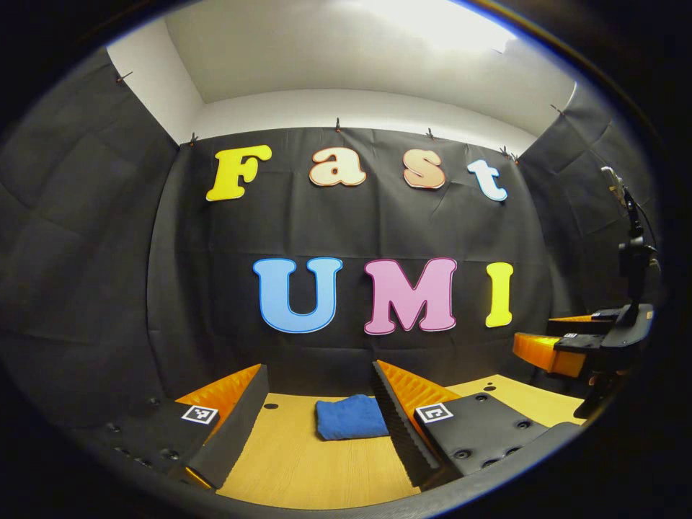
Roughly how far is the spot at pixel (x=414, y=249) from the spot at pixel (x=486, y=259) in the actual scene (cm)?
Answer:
I'd say 34.3 centimetres.
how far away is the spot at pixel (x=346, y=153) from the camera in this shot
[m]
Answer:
Maybe 1.050 metres.
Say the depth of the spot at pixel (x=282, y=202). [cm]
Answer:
The depth is 101.0 centimetres.
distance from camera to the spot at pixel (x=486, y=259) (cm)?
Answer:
Approximately 88.5 centimetres.
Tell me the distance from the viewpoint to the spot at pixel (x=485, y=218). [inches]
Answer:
Approximately 36.5 inches.
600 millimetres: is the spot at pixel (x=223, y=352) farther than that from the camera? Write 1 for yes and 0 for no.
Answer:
1
